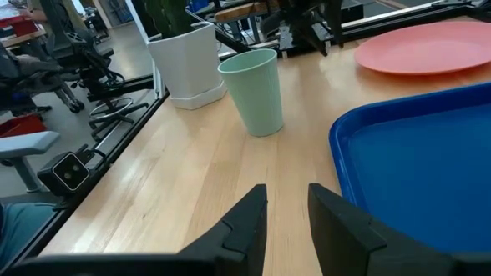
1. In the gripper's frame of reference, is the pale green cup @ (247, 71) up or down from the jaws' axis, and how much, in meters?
Shift 0.029 meters up.
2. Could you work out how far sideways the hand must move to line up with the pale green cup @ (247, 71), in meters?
0.033 meters left, approximately.
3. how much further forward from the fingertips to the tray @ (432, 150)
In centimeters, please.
17.3 centimeters ahead.
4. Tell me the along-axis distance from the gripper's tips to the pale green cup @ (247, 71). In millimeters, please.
That'd be 245 millimeters.
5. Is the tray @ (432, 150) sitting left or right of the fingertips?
Looks like right.
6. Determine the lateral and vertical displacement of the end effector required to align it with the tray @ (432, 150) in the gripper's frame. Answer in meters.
Go 0.167 meters right and 0.046 meters down.
